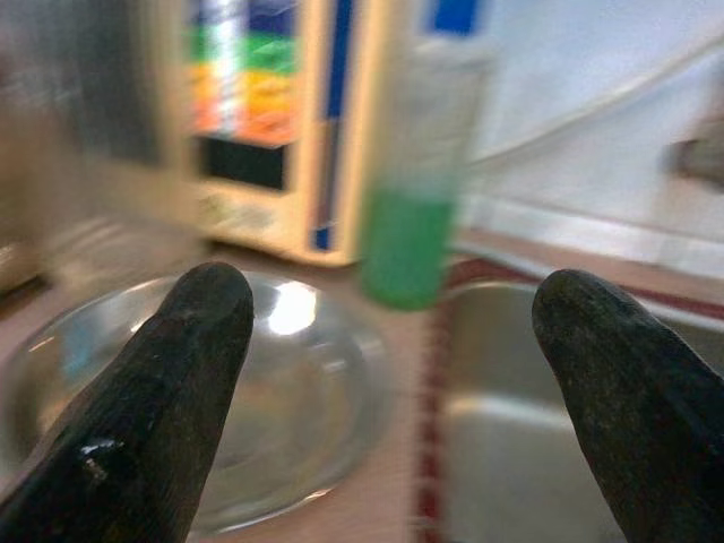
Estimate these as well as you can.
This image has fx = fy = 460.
In camera coordinates, the steel bowl near (283, 396) has a depth of 230 mm.
From the viewpoint of this photo, pixel (125, 207) is 257 mm away.
Along the camera's viewing axis, pixel (253, 153) is 282 mm out.
The distance between the camera and pixel (190, 439) comes out to 70 mm.
The camera sees pixel (49, 259) at a depth of 259 mm.
The z-distance from the camera to pixel (424, 119) is 253 mm.
The estimated depth of pixel (492, 198) from the camera is 453 mm.
